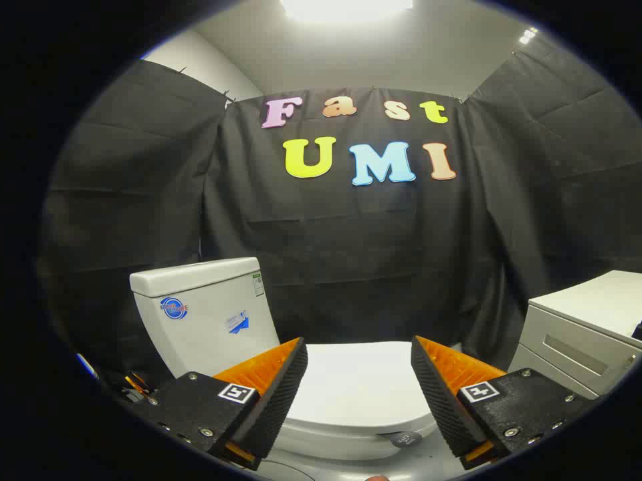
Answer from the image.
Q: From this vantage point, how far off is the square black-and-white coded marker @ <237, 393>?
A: 0.066 m
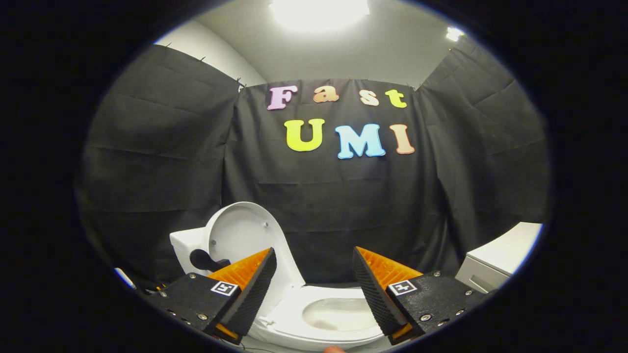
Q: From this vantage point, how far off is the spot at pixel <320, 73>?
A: 2.397 m
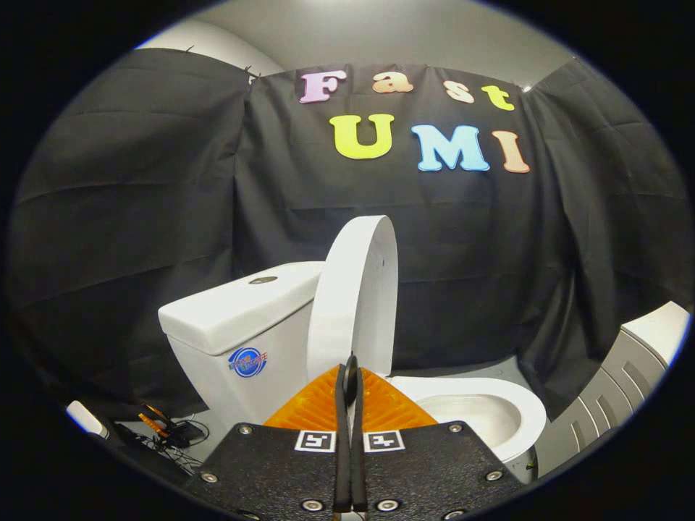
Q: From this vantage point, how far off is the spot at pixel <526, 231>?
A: 0.979 m
